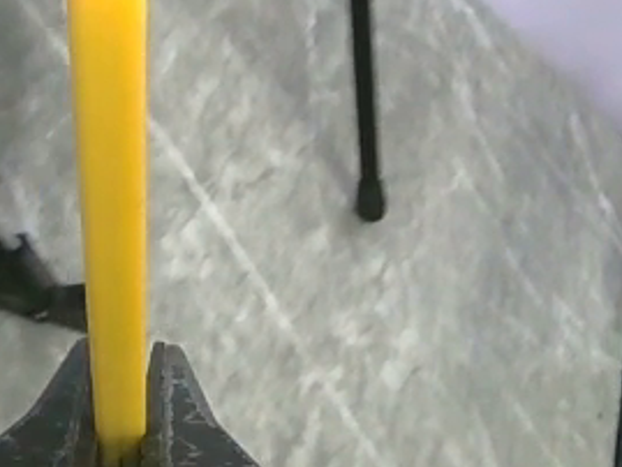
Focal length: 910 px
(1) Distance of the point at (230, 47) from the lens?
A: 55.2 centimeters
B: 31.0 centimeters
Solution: A
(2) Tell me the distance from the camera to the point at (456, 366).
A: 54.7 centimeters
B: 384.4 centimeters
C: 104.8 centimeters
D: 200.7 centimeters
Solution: A
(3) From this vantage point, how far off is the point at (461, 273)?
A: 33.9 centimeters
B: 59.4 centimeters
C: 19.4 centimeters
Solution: B
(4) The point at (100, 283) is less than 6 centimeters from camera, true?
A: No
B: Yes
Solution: A
